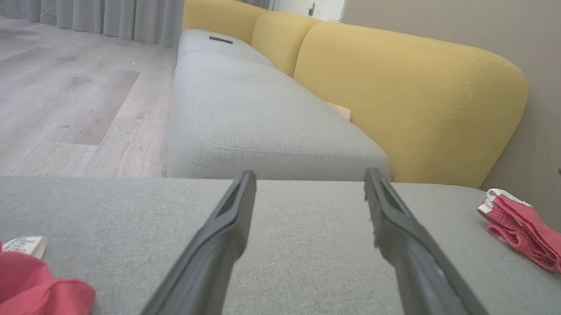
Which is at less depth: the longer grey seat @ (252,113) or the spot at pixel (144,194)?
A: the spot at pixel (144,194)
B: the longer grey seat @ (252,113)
A
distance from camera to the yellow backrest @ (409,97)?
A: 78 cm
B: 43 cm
A
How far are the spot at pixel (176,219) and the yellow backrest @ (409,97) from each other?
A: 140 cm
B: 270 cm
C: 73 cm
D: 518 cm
C
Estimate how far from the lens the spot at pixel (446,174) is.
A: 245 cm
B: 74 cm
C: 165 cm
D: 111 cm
B
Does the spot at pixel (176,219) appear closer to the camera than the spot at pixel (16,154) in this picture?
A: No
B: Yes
B
